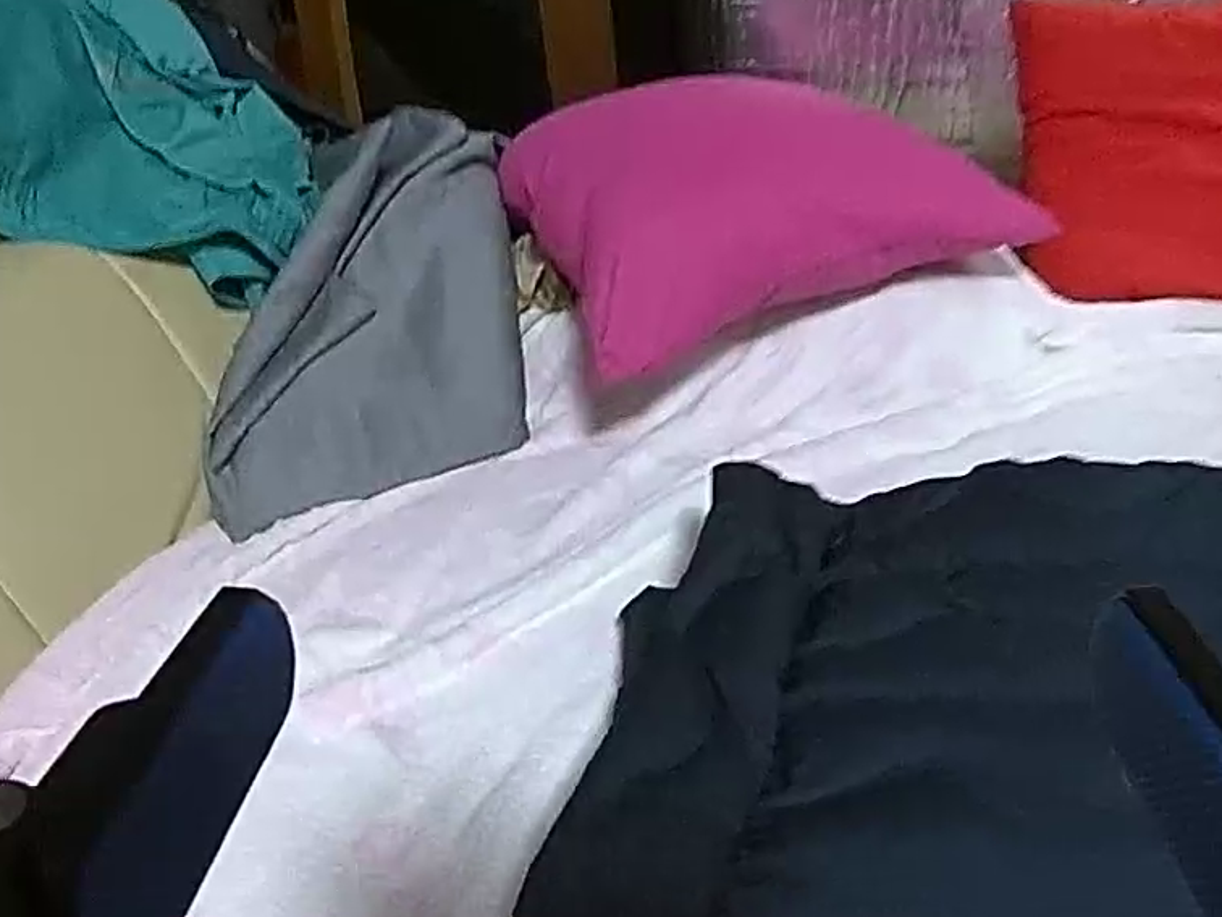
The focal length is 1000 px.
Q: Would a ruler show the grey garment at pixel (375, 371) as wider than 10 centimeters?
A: yep
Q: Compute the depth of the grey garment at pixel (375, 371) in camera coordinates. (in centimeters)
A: About 76 centimeters.
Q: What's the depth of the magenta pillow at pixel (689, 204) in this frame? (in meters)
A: The depth is 0.74 meters.
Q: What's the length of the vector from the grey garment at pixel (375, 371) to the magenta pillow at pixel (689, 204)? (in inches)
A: I'd say 11 inches.
